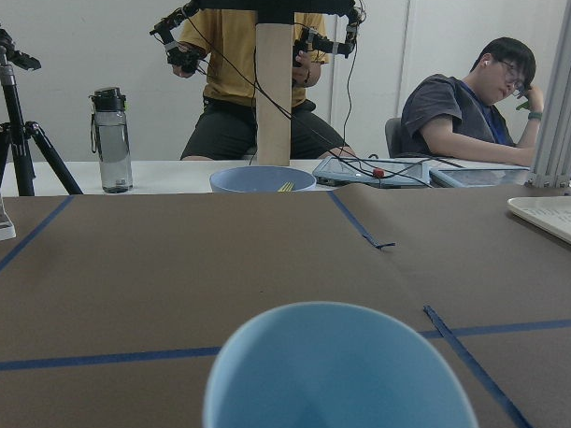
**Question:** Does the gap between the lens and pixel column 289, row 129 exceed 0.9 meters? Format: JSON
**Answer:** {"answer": true}

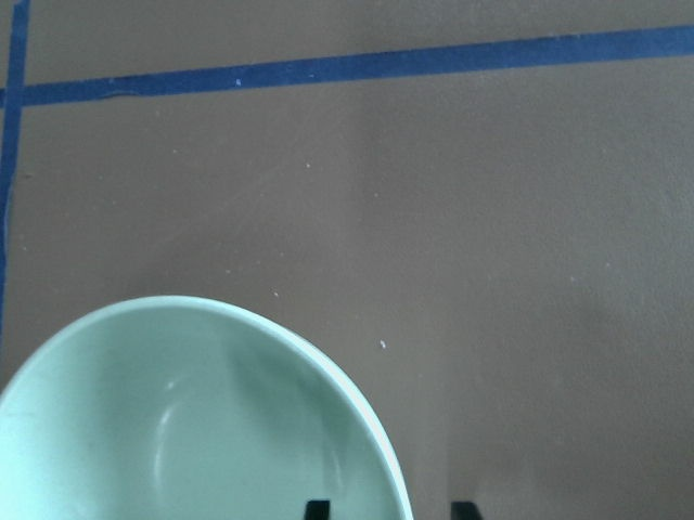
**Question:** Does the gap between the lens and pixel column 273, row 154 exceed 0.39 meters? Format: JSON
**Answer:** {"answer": false}

